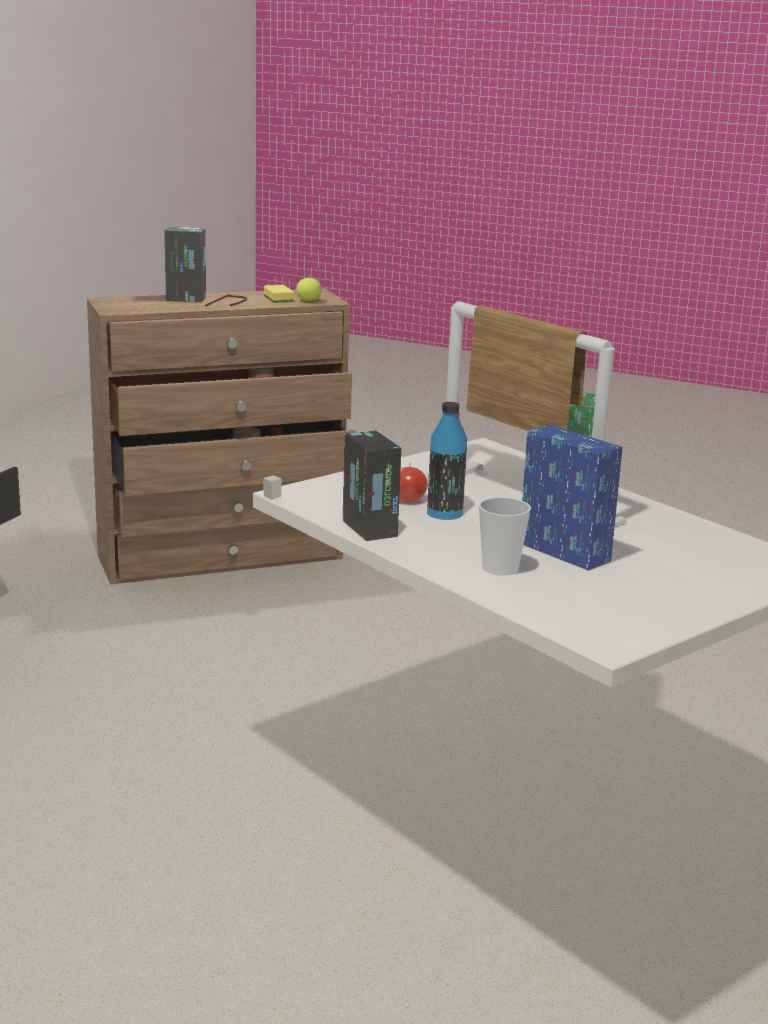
Estimate how far from the lens the spot at pixel x=483, y=356 is. (Unit: centimetres) Roughly is fine. -> 249
depth of the cup near x=502, y=534
(Unit: centimetres) Roughly is fine. -> 218
What is the Euclidean distance between the spot at pixel x=483, y=356 and the cup near x=502, y=534, in centimetres? Roughly is fine. -> 45
Would you say the box near x=571, y=495 sits under 290 cm away from the camera? True or false? -> True
